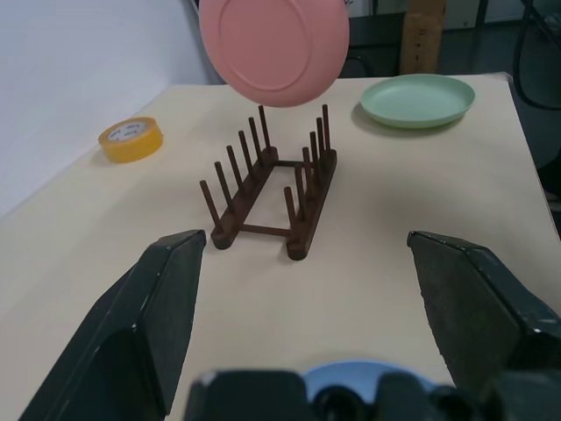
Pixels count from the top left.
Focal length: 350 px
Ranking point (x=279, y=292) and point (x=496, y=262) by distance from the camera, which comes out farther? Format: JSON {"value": "point (x=279, y=292)"}
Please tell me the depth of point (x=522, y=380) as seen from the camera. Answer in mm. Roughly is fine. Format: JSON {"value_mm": 52}
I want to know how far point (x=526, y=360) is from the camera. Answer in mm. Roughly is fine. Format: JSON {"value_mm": 61}
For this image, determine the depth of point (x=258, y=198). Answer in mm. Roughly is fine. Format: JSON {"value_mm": 482}
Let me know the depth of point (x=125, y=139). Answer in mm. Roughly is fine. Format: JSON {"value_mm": 607}
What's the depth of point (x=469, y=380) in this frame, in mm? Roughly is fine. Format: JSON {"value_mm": 72}
